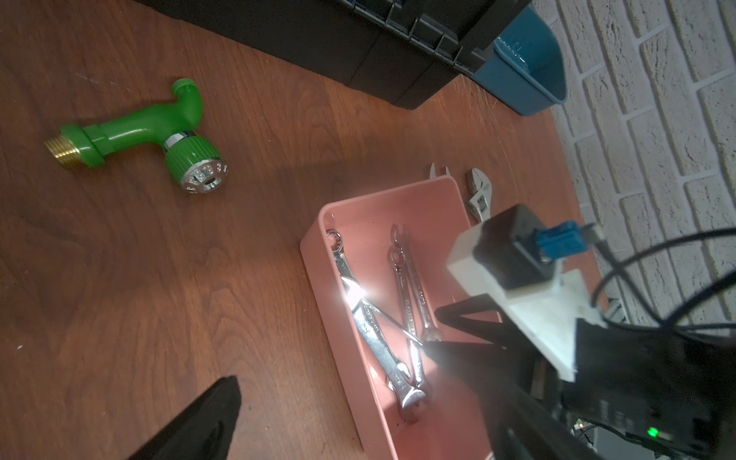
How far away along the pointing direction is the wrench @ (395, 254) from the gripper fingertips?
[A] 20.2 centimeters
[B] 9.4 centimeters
A

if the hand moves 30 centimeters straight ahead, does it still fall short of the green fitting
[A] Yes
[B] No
B

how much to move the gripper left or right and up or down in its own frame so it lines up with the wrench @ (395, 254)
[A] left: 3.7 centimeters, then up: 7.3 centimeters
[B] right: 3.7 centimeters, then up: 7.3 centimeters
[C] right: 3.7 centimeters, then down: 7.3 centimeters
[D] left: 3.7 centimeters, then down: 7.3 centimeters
C

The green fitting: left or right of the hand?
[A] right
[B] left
B

